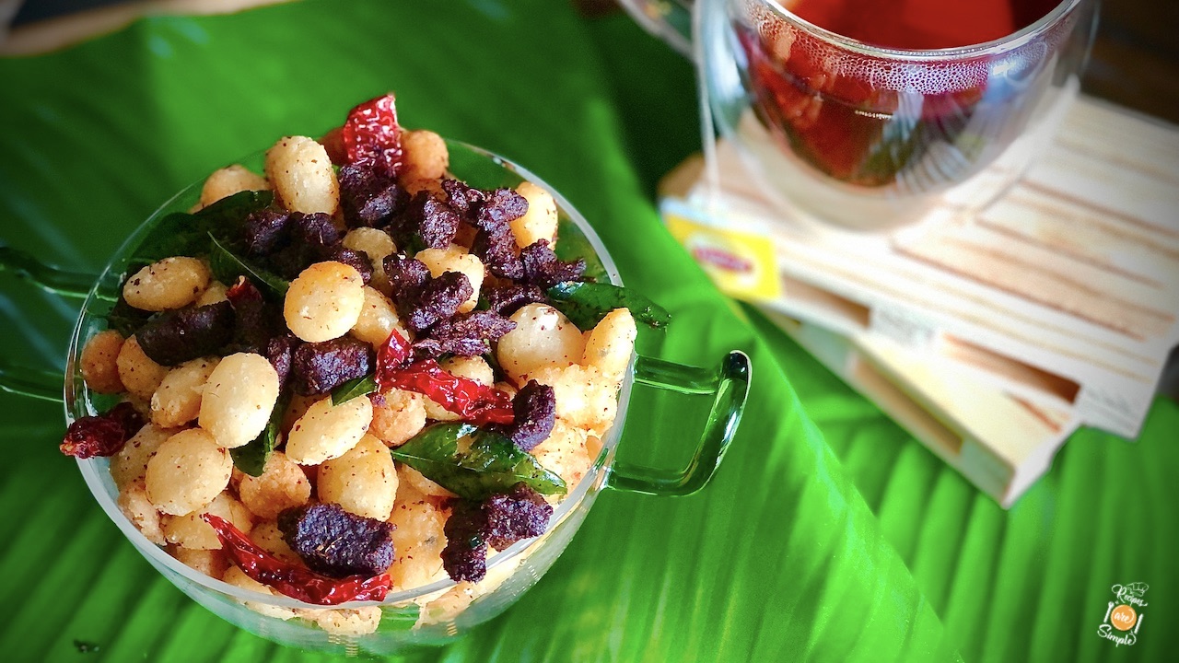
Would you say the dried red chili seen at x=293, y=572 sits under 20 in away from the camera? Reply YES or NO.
YES.

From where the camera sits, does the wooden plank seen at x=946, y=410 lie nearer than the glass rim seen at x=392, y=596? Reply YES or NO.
NO.

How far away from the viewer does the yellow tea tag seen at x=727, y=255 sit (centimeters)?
34.5

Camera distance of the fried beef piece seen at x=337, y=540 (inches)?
8.8

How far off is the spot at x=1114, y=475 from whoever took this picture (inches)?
13.2

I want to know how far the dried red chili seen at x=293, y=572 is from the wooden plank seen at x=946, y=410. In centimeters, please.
15.3

